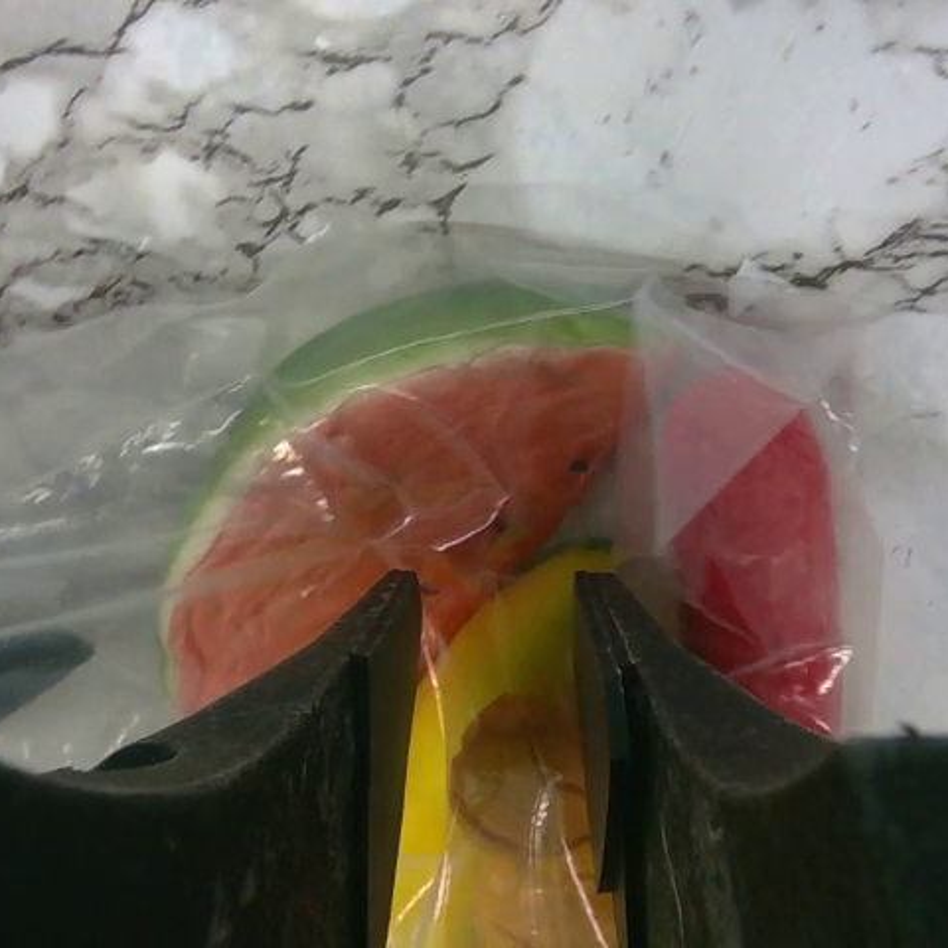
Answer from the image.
the on-screen vertical direction for getting the watermelon at <386, 494> to the banana at <514, 672> is down
The sideways direction that takes the gripper away from the watermelon at <386, 494> is right.
